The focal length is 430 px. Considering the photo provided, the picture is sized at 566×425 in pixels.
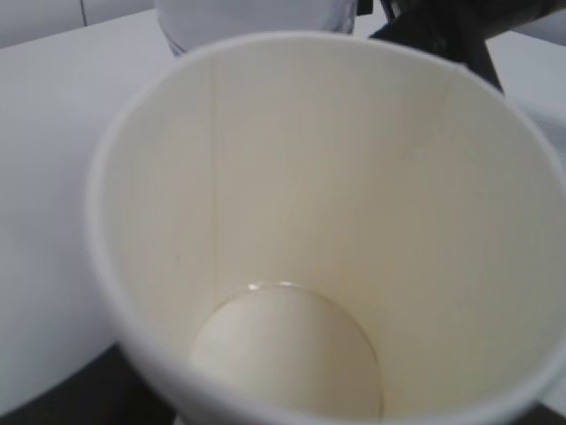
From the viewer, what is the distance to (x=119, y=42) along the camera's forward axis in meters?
0.384

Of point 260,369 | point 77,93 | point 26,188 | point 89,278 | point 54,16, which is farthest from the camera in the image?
point 54,16

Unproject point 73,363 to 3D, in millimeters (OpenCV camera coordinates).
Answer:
(-74, 58, 155)

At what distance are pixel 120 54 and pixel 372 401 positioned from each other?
1.084ft

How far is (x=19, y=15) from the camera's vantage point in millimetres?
363

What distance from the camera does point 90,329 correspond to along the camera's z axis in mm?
166

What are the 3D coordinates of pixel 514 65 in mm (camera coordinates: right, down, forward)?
(246, -142, 468)

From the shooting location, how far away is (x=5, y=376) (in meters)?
0.148

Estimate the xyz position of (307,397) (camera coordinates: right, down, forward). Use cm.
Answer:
(0.8, 6.7, 14.7)

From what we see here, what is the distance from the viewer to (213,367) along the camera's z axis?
15.1 centimetres

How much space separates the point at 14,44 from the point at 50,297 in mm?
290

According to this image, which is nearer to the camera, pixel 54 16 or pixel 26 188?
pixel 26 188

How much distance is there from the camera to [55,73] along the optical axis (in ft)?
1.060

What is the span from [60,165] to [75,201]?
0.034m

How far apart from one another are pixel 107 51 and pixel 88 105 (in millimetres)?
95

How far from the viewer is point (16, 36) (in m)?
0.369

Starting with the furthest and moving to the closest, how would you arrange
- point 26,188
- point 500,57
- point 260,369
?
point 500,57, point 26,188, point 260,369

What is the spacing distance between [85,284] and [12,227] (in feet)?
0.170

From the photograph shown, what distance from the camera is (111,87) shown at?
319 mm

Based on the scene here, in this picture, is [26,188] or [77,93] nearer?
[26,188]

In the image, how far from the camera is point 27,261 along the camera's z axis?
0.615ft

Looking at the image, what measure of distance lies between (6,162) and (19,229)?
0.189 feet

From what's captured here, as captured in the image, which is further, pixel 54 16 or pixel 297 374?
pixel 54 16
